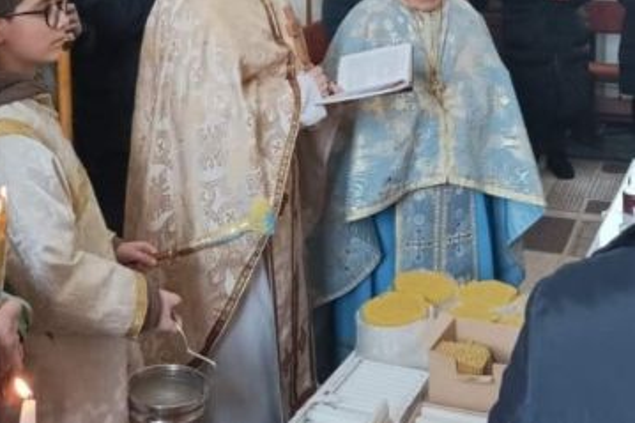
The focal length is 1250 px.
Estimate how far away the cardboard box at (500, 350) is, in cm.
225.8
